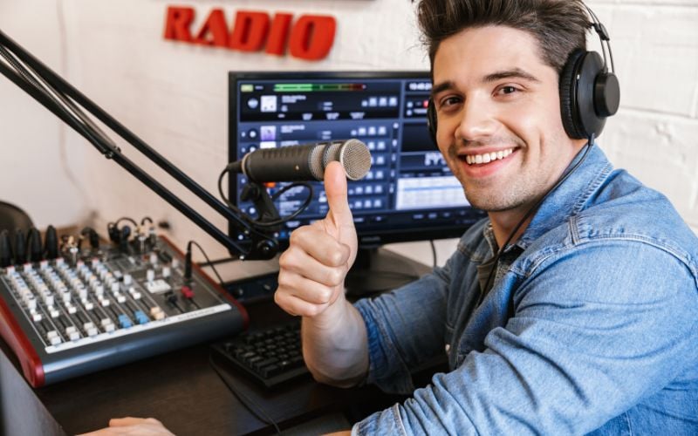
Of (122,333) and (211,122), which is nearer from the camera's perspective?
(122,333)

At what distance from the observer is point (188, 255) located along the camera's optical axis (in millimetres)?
1291

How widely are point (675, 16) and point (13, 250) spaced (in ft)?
4.31

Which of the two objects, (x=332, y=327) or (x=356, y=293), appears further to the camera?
(x=356, y=293)

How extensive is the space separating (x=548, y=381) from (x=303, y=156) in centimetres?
39

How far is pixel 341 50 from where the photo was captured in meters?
1.99

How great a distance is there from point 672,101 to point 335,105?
65 centimetres

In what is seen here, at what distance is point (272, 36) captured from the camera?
2.17 meters

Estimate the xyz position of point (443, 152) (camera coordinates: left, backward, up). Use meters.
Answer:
(-0.15, -1.09, 0.10)

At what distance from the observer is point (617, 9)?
1.37 m

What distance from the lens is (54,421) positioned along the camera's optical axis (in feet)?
3.10

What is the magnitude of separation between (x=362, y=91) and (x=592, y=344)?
33.0 inches

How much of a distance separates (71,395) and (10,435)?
0.91 ft

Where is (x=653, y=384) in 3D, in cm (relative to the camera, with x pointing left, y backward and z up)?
(-35, -79, -19)

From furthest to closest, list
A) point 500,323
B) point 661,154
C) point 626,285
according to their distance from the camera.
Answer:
point 661,154 > point 500,323 > point 626,285

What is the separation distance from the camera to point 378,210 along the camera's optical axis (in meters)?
1.52

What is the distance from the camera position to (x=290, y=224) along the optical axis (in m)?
1.45

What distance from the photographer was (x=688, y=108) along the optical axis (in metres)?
1.28

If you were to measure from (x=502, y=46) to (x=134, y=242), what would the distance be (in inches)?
32.2

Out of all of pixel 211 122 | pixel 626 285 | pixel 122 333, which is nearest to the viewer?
pixel 626 285

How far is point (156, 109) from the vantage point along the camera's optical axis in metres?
2.93

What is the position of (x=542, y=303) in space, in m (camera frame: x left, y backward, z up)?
(-0.22, -0.79, -0.10)

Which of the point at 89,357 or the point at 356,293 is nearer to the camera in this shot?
the point at 89,357
